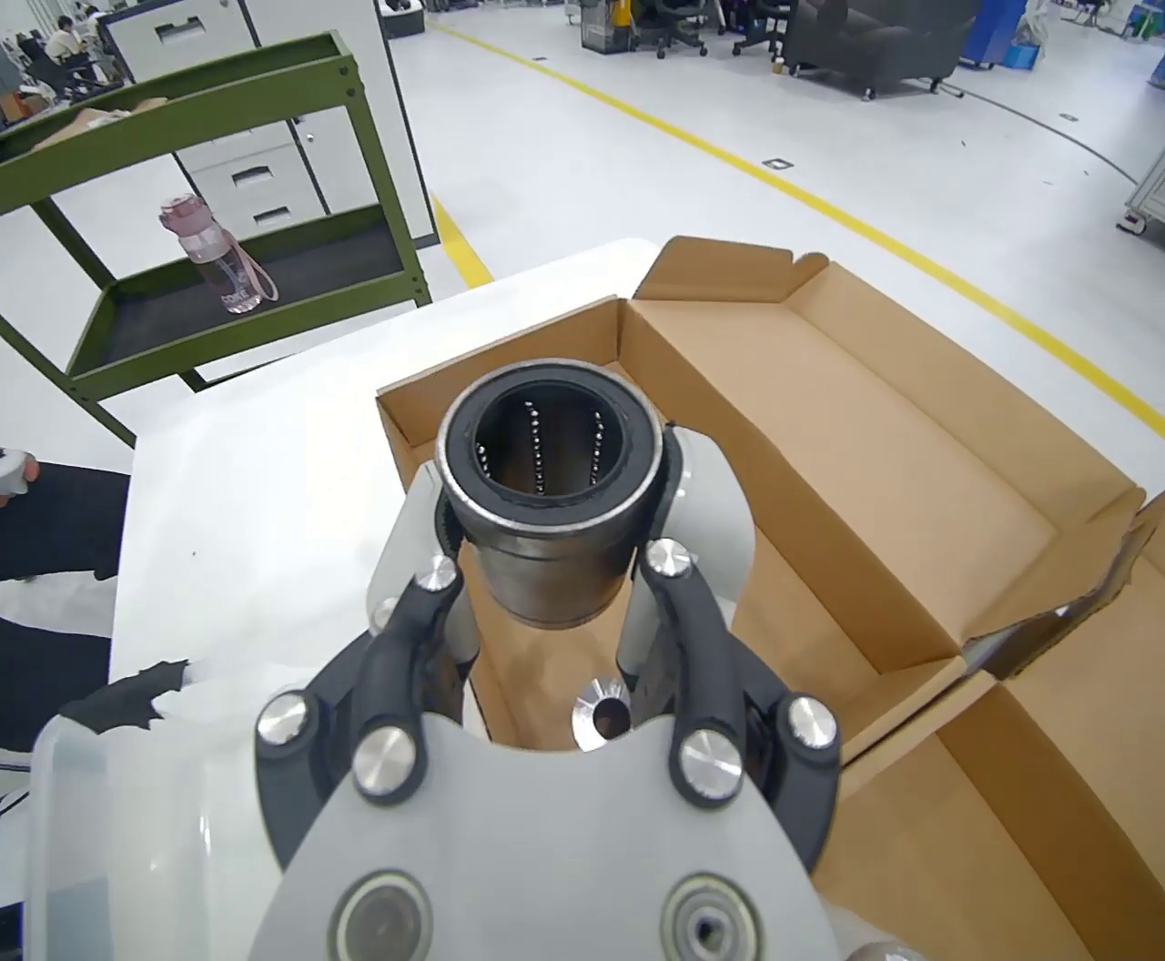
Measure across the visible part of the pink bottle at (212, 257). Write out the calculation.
Real size: about 8.8 cm
Endpoints: (198, 269), (236, 240)
Size in pixels = sqrt((236 - 198)^2 + (269 - 240)^2) = 48 px
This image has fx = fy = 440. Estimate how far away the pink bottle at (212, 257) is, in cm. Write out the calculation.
Distance from the camera = focal length * real size / size in pixels = 440 * 8.8 / 48 = 80.7 cm
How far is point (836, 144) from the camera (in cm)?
185.2
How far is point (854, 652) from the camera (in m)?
0.245
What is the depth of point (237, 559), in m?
0.326
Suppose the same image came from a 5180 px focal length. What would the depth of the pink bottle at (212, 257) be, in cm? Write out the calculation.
Distance from the camera = focal length * real size / size in pixels = 5180 * 8.8 / 48 = 949.7 cm
